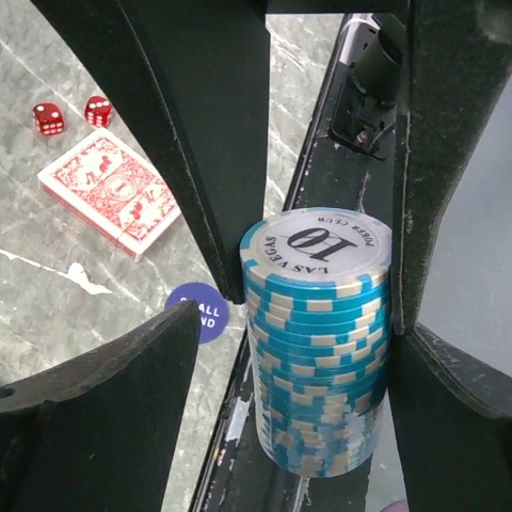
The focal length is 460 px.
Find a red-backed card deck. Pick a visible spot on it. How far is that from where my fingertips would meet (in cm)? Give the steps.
Where the fingertips would meet: at (288, 313), depth: about 14.9 cm
Red-backed card deck: at (106, 184), depth: about 34.0 cm
Ahead = object depth - fingertip depth = 34.0 - 14.9 = 19.1 cm
Right of the fingertips: about -14.3 cm
Down from the fingertips: about -7.3 cm
Total distance = sqrt(ahead^2 + right^2 + down^2) = sqrt(19.1^2 + (-14.3)^2 + (-7.3)^2) = 25.0 cm
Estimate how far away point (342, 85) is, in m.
0.51
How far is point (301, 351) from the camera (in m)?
0.11
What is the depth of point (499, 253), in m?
0.52
